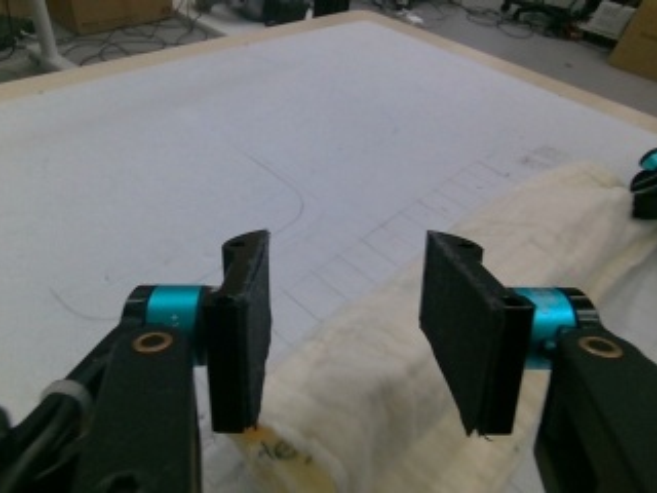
What is the distance between the cloth seen at (549, 218) and point (448, 72), measured point to point?

0.275m.

At what distance from the camera does point (448, 72) appear?

0.465m.

Point (584, 284) or point (471, 132), farther from camera?

Point (471, 132).

Estimate the true distance between point (430, 187) and point (471, 132).

0.101m.

From the camera, how far is point (446, 54)?

0.508m.

How far into the scene is the cloth seen at (549, 218), counting from the camera?

0.245m.

Determine whether point (430, 187) or point (113, 247) is closer to the camera.

Point (113, 247).

Say the depth of point (635, 91).

2.431m.

